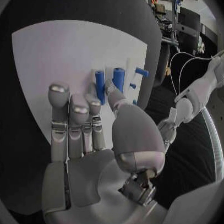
In this image, the depth of the small blue peg at (99,77) is roughly 11.4 cm.
The straight-line distance between the surface at (84,49) and the small blue peg at (99,77) is 4.5 cm.
Comparing how far the surface at (66,66) and the surface at (158,106) are from the camera, the farther is the surface at (158,106).
The distance between the lens and the surface at (154,99) is 173.7 cm.
Relative to the camera, the surface at (84,49) sits at a depth of 9.0 cm.
The distance of the surface at (66,66) from the surface at (89,80) is about 4.5 cm.
Comparing the surface at (44,72) with the surface at (89,80), the object at greater depth is the surface at (89,80).
